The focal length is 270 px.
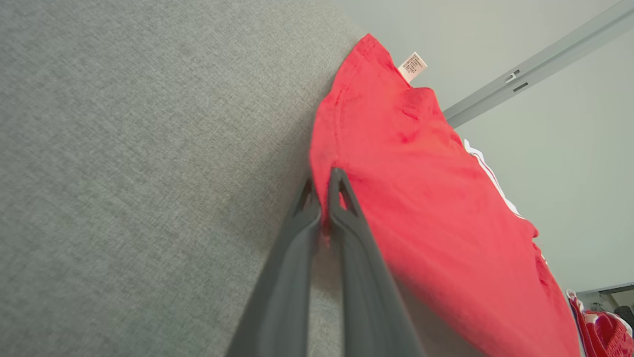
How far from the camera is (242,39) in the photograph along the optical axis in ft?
0.605

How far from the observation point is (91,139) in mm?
109

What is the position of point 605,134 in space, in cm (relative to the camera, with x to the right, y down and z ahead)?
(76.8, -11.6, 67.2)

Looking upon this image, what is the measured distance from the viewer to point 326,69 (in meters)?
0.239

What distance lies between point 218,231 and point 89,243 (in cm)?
4.9

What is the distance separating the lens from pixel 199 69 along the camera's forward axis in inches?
6.01

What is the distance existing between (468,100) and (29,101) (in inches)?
32.97

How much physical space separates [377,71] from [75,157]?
285mm

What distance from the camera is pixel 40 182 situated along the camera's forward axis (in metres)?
0.096

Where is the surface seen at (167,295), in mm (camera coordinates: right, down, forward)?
(-61, 48, 111)

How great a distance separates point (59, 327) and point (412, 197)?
0.692 feet

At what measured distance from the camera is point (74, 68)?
0.112 metres

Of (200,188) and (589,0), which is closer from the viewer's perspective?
(200,188)

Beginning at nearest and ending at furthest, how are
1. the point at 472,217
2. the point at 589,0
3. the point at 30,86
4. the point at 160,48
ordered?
the point at 30,86, the point at 160,48, the point at 472,217, the point at 589,0

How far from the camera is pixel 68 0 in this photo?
0.393ft

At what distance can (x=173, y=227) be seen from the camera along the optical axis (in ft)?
0.390

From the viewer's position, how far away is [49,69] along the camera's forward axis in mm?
106

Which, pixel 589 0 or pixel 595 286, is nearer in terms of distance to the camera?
pixel 589 0

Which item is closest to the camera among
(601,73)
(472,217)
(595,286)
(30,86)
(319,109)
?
(30,86)

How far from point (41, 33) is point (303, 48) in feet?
0.566

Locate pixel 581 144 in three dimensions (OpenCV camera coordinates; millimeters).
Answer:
(730, -93, 707)

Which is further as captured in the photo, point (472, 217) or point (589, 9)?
point (589, 9)

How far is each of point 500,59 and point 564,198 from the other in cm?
53.0
